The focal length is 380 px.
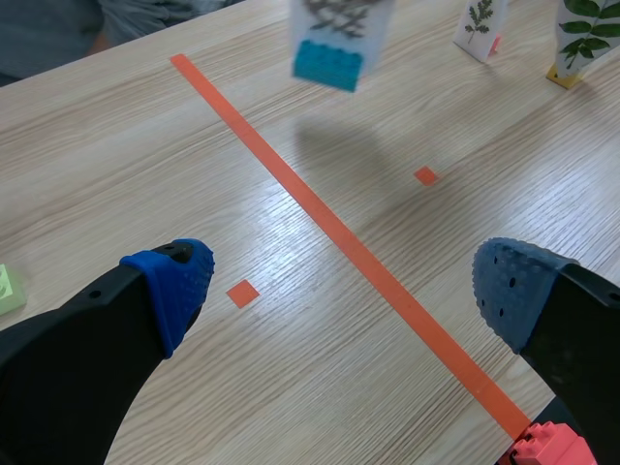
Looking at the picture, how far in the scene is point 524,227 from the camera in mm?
360

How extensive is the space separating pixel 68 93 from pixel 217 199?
0.25 m

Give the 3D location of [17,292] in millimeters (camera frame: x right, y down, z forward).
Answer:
(-239, 41, 305)

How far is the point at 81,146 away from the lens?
40.0 cm

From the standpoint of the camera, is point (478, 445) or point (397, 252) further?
point (397, 252)

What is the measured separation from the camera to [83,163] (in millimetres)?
388

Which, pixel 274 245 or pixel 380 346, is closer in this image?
pixel 380 346

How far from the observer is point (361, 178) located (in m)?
0.39

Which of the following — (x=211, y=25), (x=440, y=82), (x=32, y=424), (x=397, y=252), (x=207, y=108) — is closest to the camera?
(x=32, y=424)

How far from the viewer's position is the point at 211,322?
0.30m

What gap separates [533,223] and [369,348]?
20.6 cm

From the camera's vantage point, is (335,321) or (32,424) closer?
(32,424)

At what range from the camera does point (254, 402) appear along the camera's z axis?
0.28 m

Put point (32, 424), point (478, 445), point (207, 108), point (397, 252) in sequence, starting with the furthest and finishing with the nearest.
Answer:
point (207, 108)
point (397, 252)
point (478, 445)
point (32, 424)

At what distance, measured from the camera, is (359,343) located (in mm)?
299

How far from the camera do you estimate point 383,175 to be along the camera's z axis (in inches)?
15.28

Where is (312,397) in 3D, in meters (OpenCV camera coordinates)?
(-0.001, 0.115, 0.278)

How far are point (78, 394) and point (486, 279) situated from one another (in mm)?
102

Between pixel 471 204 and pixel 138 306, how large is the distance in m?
0.35

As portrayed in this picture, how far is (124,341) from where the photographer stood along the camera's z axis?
3.20 inches

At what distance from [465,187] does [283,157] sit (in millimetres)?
189

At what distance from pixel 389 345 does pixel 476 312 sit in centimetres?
8.0

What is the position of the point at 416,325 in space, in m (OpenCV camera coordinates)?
(0.083, 0.068, 0.308)
